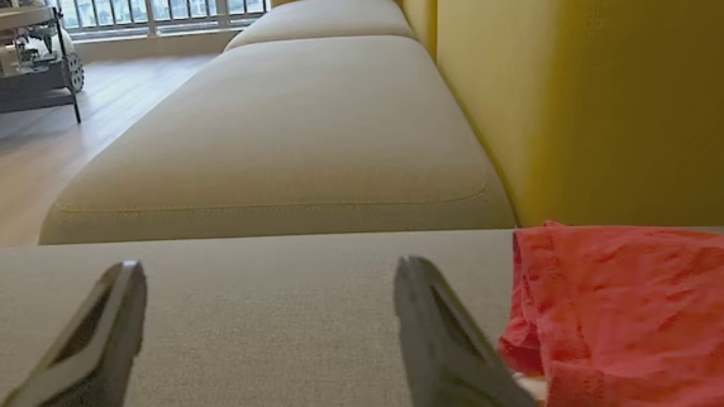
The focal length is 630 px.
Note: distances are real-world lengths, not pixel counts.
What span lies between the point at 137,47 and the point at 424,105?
338.3 cm

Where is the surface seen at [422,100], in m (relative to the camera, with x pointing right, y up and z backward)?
(0.091, 0.161, -1.017)

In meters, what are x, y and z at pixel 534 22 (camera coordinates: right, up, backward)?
(0.179, 0.191, -0.703)

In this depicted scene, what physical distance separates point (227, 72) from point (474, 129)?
54.4 centimetres

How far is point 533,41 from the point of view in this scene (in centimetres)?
71.0

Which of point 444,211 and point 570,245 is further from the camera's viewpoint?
point 444,211

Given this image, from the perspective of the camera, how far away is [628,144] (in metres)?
0.636

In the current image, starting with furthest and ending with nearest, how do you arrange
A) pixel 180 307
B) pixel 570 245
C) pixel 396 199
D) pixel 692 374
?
pixel 396 199 > pixel 180 307 > pixel 570 245 > pixel 692 374

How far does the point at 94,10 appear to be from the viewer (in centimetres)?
401.2

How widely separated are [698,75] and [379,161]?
31.8cm

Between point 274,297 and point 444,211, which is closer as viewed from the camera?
point 274,297

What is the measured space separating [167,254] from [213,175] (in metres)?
0.255

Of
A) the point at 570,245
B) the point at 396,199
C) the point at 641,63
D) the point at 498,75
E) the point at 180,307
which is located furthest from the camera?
the point at 498,75

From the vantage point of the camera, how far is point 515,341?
30.7 cm

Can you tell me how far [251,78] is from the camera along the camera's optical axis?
122.1cm

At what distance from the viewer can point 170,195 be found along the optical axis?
2.331 feet

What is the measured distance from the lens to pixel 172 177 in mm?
734

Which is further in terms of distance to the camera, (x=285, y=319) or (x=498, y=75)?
(x=498, y=75)

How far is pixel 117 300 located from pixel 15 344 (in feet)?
1.071

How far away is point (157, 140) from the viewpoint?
2.771ft

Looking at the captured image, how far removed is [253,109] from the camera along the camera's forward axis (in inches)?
38.50

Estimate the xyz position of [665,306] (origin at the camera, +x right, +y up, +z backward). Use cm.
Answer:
(13.0, -4.5, -29.2)

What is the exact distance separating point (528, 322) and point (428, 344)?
0.230 metres
